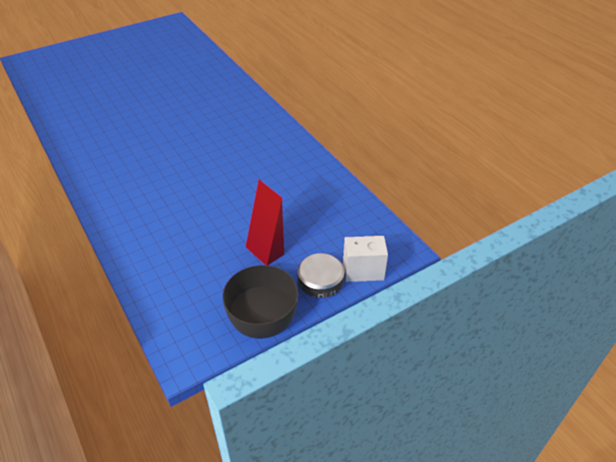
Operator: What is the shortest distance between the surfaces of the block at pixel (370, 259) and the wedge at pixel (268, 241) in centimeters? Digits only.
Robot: 11.5
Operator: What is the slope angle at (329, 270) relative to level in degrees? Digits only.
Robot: 0
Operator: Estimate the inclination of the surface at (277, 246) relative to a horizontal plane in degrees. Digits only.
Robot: 90
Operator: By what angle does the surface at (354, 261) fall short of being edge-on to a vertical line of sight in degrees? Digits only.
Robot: 0
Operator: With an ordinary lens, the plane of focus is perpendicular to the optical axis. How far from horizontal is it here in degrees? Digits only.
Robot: 44
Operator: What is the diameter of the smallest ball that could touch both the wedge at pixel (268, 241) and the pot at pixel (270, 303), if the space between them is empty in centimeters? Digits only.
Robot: 4.8
